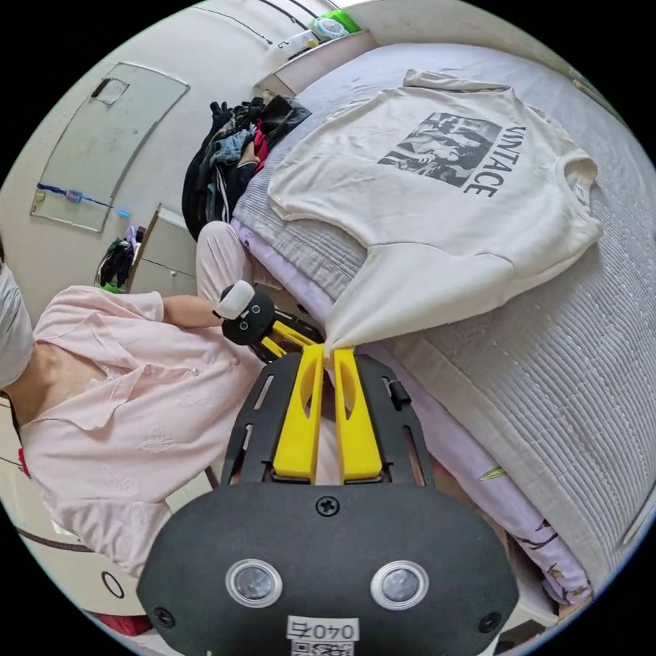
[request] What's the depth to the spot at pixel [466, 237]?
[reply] ~185 millimetres
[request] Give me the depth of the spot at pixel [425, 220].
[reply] ~218 millimetres
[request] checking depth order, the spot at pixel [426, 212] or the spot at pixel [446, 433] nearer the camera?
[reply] the spot at pixel [446, 433]
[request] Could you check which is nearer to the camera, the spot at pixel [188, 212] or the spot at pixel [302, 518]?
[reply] the spot at pixel [302, 518]
